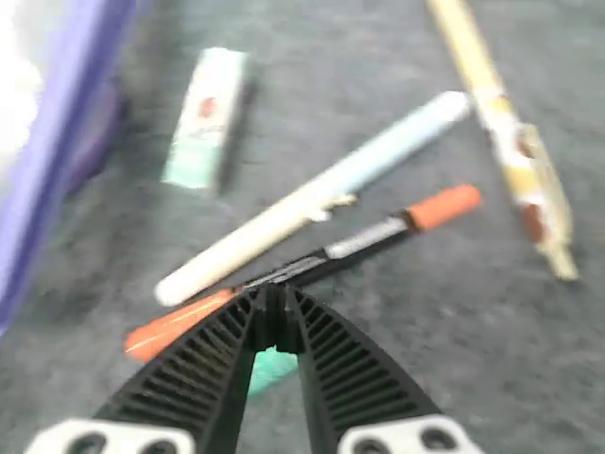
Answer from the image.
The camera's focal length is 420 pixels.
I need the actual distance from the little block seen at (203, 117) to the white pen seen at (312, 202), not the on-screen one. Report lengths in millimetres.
53 mm
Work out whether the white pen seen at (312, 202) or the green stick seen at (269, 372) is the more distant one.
The white pen
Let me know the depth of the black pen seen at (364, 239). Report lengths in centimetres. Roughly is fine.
16 cm
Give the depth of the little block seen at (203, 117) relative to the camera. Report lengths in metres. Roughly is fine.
0.17 m
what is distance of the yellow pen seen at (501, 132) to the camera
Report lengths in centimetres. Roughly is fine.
17 cm
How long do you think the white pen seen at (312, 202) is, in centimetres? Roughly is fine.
14 cm
